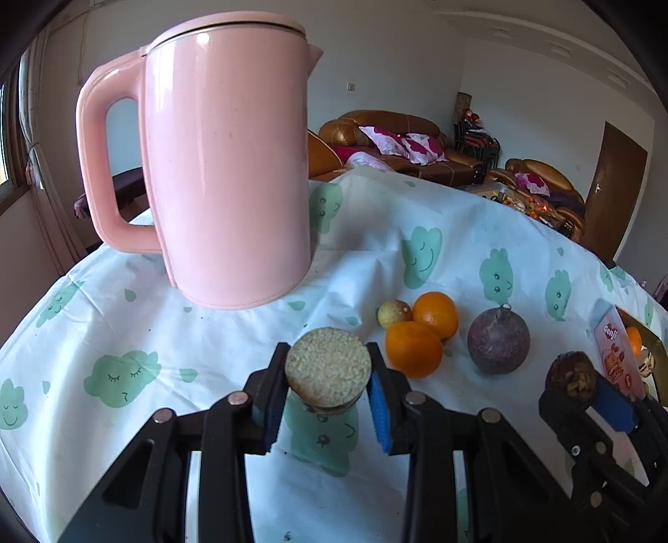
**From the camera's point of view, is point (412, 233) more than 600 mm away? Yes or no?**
No.

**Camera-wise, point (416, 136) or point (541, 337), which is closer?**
Point (541, 337).

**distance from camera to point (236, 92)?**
107 mm.

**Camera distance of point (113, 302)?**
159 mm.

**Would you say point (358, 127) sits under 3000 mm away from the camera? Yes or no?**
Yes.

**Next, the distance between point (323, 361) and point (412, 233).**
189 mm.

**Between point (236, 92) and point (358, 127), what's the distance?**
2456 mm.

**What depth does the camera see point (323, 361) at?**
98 mm.

